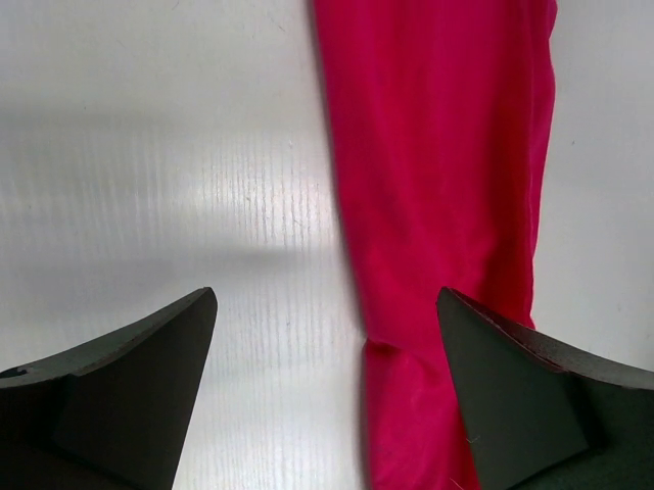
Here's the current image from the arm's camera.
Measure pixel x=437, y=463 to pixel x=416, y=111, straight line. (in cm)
22.4 centimetres.
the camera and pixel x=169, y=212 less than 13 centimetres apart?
No.
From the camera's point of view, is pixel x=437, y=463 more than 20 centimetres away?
Yes.
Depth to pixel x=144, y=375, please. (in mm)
94 millimetres.
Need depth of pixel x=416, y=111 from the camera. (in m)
0.227 metres.
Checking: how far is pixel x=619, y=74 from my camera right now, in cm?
30.5 centimetres.
